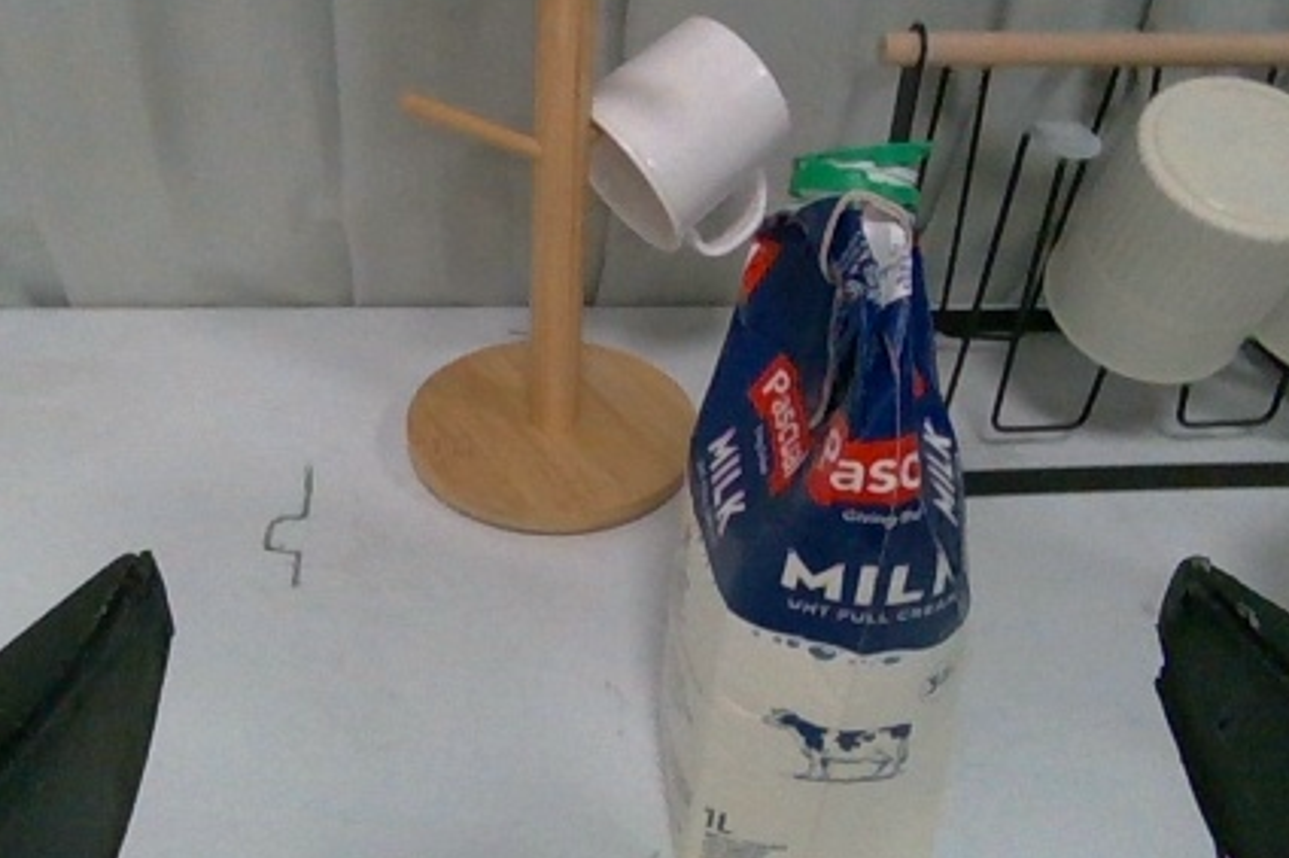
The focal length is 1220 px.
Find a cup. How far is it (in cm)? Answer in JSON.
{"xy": [691, 117], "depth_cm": 44.7}
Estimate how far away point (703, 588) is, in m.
0.31
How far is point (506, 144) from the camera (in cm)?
43.3
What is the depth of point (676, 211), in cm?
45.1
